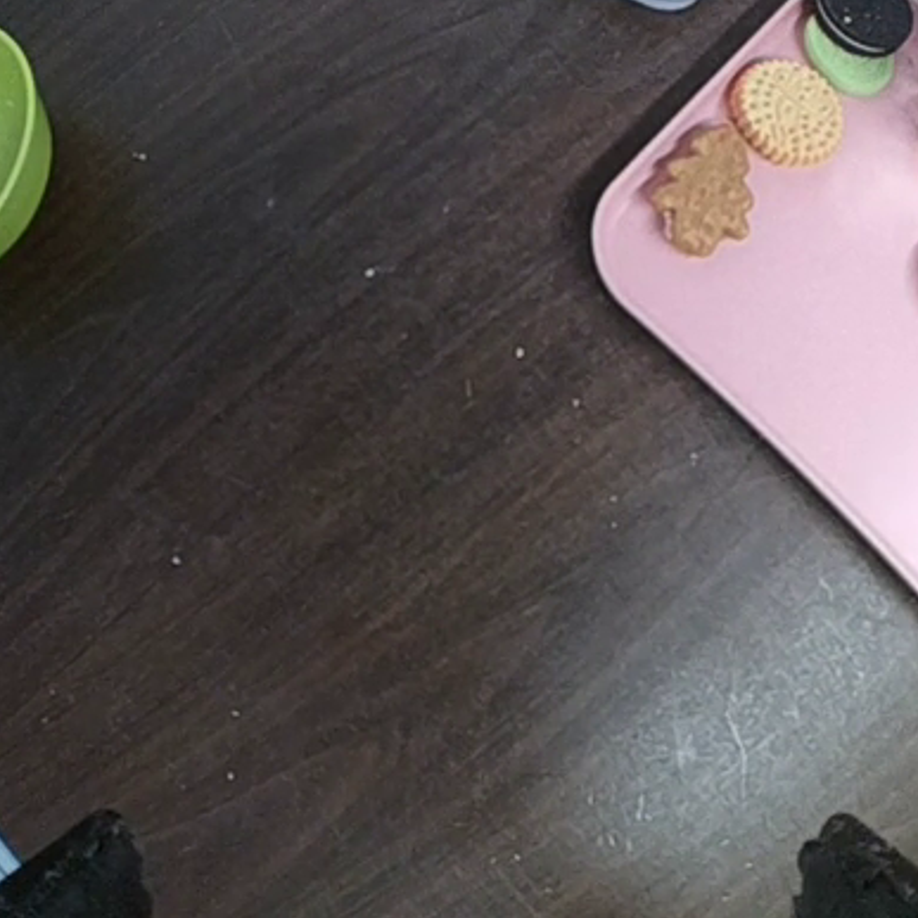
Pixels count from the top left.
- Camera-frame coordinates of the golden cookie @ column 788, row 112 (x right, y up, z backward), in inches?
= [5.2, 5.5, -11.2]
